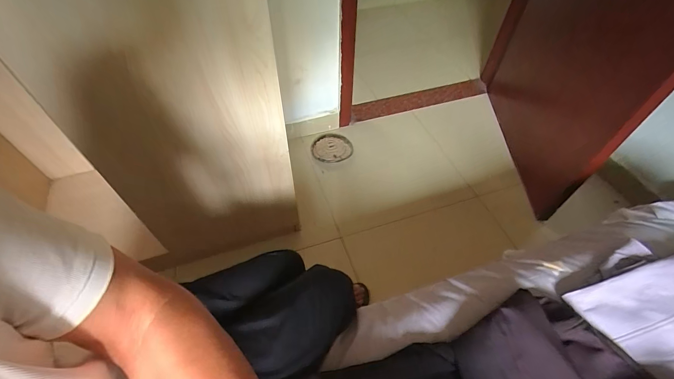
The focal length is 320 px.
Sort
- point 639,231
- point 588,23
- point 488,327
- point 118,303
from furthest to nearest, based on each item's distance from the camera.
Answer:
1. point 588,23
2. point 639,231
3. point 488,327
4. point 118,303

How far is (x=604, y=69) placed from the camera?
1273 mm

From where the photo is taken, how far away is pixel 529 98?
5.439 ft

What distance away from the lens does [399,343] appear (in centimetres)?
54.7

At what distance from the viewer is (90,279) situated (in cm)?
23.4

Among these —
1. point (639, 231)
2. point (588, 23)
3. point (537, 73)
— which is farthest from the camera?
point (537, 73)

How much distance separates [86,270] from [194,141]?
0.577 m

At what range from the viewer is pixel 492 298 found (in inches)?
23.62

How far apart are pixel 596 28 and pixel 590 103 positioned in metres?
0.300

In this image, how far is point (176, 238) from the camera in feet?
3.169

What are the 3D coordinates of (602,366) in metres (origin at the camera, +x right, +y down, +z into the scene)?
(0.401, 0.266, 0.486)

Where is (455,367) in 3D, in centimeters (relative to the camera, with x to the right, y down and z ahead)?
(18.4, 27.6, 50.1)

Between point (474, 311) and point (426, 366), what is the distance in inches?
5.62

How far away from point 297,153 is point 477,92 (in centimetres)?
111.5

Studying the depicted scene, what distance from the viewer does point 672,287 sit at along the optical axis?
56.3 cm

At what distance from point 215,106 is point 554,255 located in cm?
80.3

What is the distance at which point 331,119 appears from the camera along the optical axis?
4.714 ft

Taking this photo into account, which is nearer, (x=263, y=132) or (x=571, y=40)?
(x=263, y=132)

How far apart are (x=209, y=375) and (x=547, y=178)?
76.55 inches

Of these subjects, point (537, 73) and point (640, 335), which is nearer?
point (640, 335)

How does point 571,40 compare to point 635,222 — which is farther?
point 571,40

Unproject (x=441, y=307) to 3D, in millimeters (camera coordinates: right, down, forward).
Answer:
(193, 219, 598)

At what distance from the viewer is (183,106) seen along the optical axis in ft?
2.223
